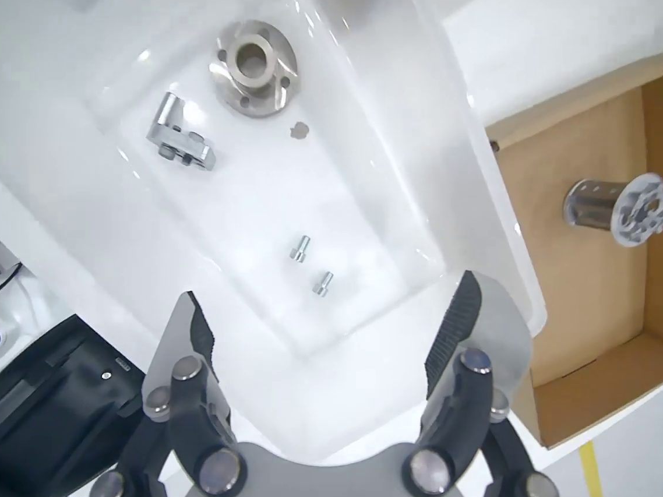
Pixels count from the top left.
### Find the real distance, not the image one, between the round grey metal hub disc at [254, 65] and the small silver bolt at [321, 287]. [centimeters] A rough figure will do.
18 cm

### closest to cam between the small silver bolt at [321, 287] and the round grey metal hub disc at [254, 65]?
The round grey metal hub disc

### What would you say the width of the round grey metal hub disc at [254, 65] is? [centimeters] A rough figure will do.
6 cm

